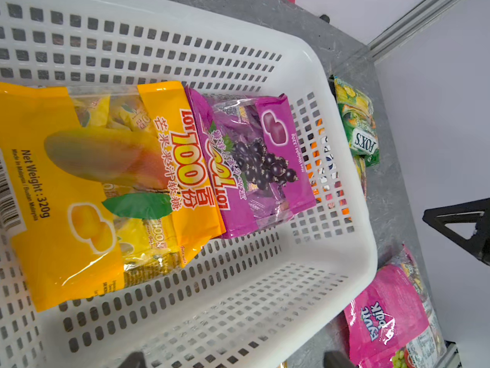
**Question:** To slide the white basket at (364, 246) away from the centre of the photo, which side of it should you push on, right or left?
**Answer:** left

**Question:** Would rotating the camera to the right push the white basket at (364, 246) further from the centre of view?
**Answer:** no

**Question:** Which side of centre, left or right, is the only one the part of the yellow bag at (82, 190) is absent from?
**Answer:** right

